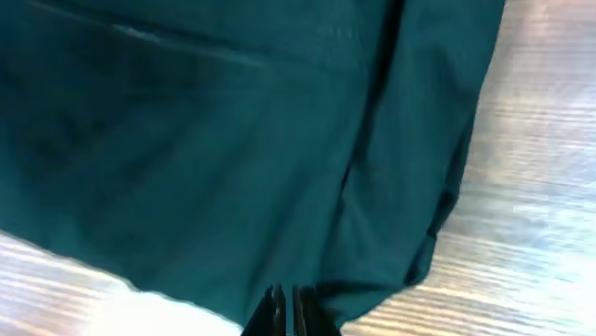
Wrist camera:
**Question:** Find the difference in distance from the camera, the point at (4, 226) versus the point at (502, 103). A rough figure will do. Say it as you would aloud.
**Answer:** nine centimetres

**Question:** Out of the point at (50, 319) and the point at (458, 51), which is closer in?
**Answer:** the point at (458, 51)

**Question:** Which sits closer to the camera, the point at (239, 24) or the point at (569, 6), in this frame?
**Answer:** the point at (569, 6)

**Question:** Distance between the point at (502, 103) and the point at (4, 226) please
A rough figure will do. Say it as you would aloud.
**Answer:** thirty-one centimetres

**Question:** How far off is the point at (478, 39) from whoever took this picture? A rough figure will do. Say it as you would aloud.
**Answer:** fourteen centimetres

